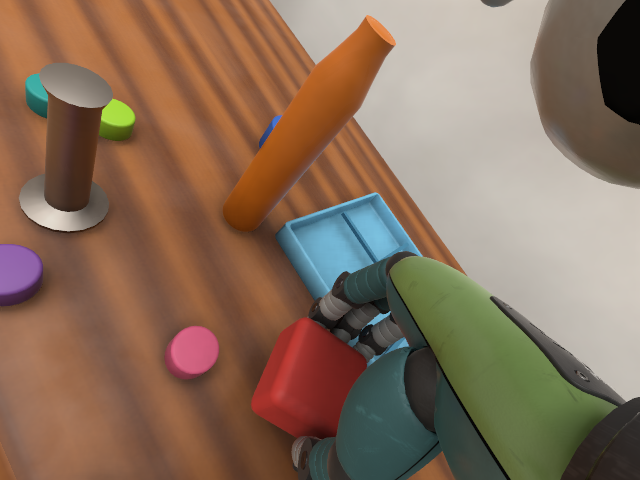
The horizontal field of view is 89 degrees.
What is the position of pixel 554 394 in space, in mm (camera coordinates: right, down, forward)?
(49, 32, 68)

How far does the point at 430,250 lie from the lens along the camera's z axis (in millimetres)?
441

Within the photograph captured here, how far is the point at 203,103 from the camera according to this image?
12.79 inches

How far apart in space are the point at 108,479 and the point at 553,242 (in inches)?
28.43

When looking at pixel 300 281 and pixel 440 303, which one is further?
pixel 300 281

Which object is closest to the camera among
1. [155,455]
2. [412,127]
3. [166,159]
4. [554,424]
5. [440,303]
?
[554,424]

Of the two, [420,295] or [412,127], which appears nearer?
[420,295]

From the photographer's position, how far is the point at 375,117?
773 mm

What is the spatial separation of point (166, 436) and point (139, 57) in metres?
0.317

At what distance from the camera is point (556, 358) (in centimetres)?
7.8

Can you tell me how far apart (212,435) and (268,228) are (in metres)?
0.162

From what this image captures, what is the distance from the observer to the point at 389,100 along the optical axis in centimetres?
74.1

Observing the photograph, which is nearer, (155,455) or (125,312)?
(155,455)

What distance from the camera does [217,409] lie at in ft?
0.645

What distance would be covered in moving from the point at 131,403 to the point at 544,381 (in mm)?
190

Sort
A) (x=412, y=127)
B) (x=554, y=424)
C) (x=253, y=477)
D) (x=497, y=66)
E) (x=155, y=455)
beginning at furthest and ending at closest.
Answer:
(x=412, y=127) > (x=497, y=66) > (x=253, y=477) > (x=155, y=455) > (x=554, y=424)

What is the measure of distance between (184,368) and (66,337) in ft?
0.204

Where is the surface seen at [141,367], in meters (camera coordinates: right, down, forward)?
(-0.101, 0.072, 0.185)

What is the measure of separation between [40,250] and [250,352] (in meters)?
0.138

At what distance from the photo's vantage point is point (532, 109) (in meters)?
0.584

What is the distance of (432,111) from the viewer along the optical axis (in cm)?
69.0

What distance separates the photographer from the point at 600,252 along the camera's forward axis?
57.9 cm

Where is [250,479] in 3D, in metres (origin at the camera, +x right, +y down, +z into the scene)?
(-0.040, 0.138, 0.188)
